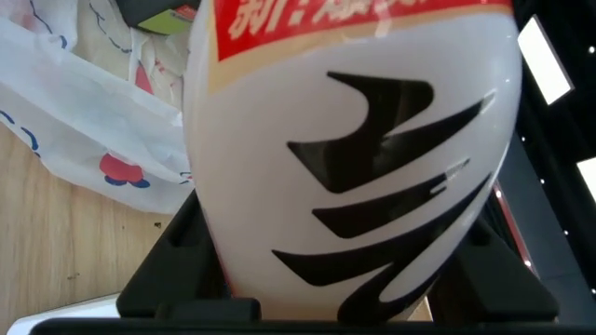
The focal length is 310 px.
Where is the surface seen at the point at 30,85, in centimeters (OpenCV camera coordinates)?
(-11.0, -3.4, 12.3)

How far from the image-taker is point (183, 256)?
0.08 meters

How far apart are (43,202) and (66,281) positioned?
3.9 centimetres

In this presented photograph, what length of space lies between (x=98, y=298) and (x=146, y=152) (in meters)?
0.08

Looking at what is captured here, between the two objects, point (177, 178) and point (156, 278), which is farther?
point (177, 178)

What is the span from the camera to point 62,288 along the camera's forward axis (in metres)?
0.14

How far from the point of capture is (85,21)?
8.13 inches

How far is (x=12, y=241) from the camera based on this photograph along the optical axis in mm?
129

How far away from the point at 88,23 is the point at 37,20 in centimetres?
4.6

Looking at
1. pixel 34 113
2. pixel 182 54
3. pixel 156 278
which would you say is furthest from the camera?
pixel 182 54

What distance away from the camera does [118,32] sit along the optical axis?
0.23 metres

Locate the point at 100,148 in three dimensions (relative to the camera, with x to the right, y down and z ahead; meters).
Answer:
(-0.097, -0.010, 0.148)

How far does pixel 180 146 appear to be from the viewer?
0.18 meters

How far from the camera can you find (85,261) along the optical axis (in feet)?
0.51

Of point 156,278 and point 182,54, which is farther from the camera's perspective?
point 182,54

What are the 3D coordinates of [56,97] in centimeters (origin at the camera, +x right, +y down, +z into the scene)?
(-10.6, -3.1, 13.1)

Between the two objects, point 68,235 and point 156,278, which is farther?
point 68,235

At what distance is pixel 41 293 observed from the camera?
132 mm

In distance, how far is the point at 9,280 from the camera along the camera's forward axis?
0.12 m

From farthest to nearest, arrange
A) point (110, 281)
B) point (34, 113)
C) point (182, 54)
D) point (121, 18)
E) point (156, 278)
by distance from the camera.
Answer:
point (182, 54)
point (121, 18)
point (110, 281)
point (34, 113)
point (156, 278)

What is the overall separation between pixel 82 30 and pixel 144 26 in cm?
6.6
